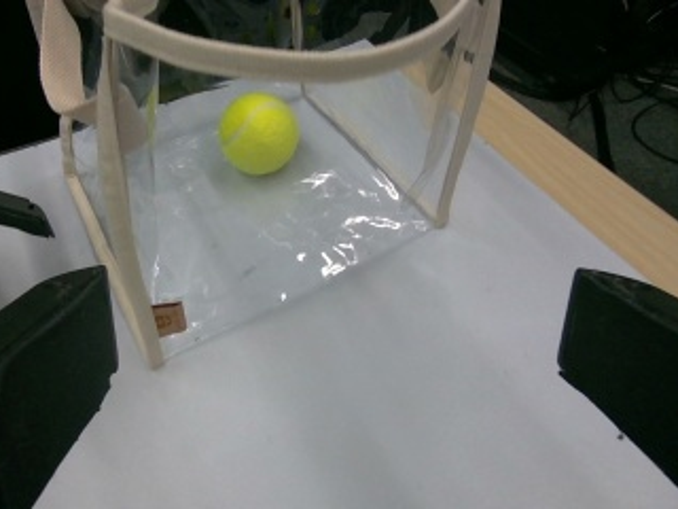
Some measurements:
Can you estimate how far the spot at pixel (255, 471) is from the spot at pixel (607, 94)? (Unit: inches) Approx. 69.8 inches
Give the pixel coordinates of the bag. (274, 232)
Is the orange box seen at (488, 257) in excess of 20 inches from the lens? I can't answer that: there isn't an orange box in the photo.
How far is the spot at pixel (291, 151) from where the picture was taken? (Unit: inches) Approx. 15.0 inches
